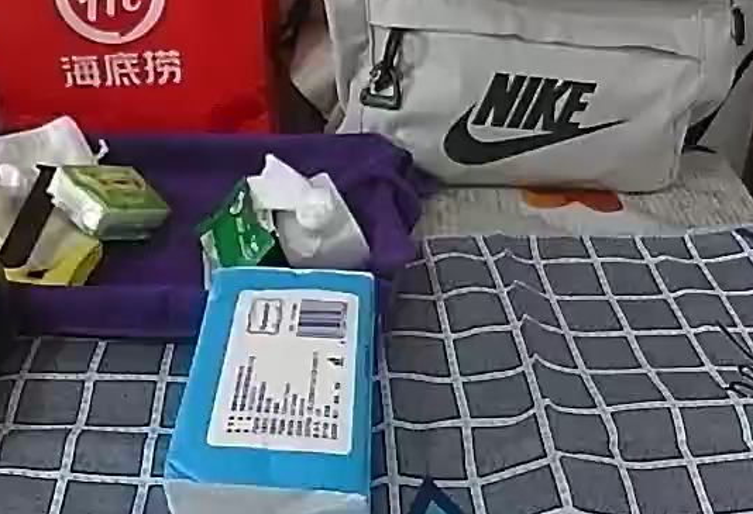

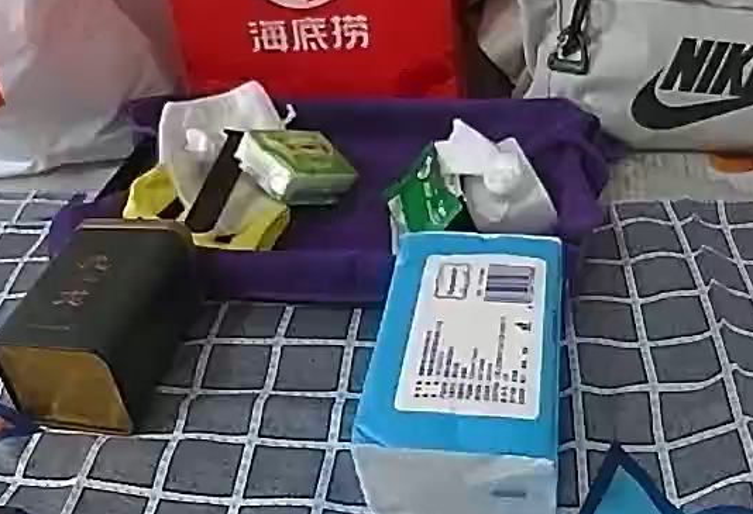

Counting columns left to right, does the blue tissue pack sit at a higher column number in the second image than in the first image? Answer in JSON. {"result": "yes"}
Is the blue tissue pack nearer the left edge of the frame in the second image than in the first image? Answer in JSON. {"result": "no"}
